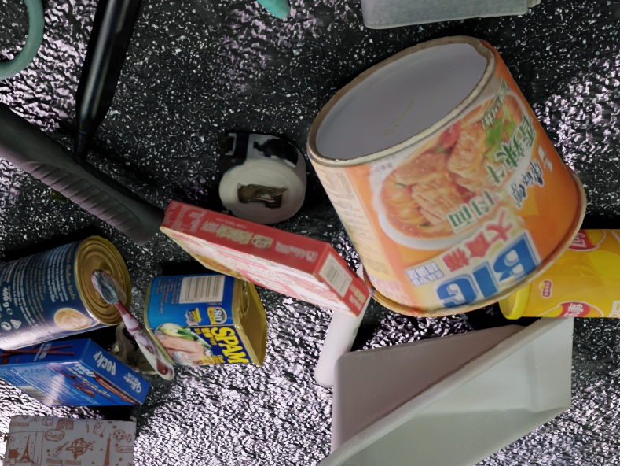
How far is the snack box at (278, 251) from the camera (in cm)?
52.7
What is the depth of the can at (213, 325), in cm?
62.7
